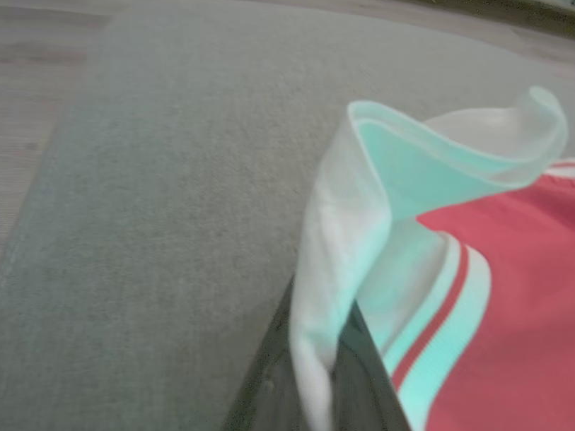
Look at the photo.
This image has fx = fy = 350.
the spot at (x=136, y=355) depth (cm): 12.3
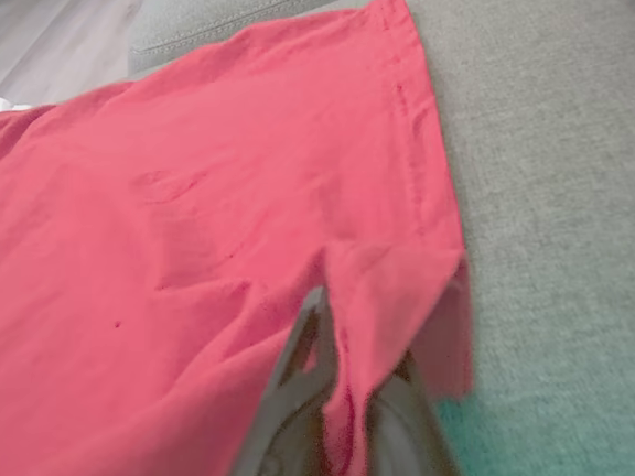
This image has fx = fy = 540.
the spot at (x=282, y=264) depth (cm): 17.0
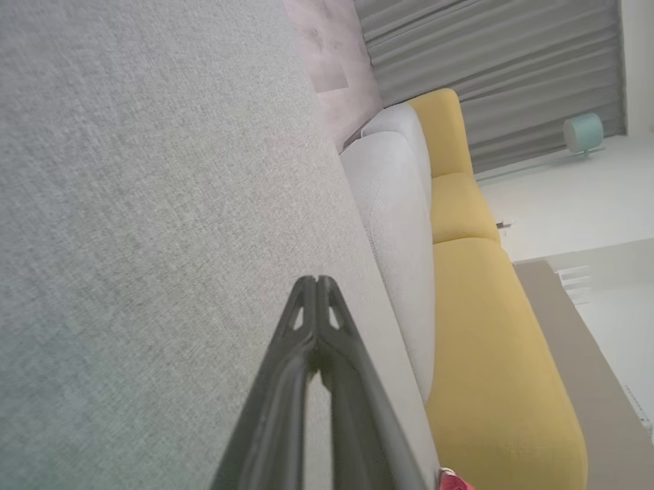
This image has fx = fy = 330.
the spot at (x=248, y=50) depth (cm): 25.0
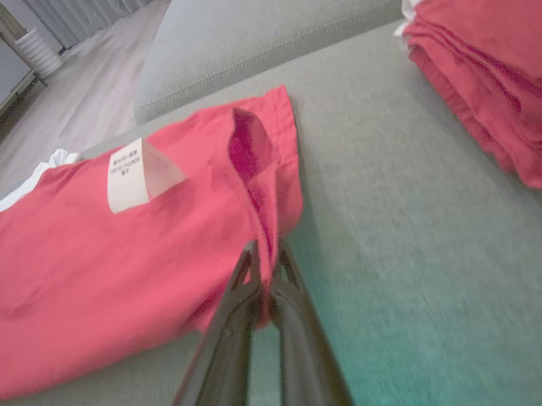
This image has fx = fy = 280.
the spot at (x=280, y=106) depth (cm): 23.2
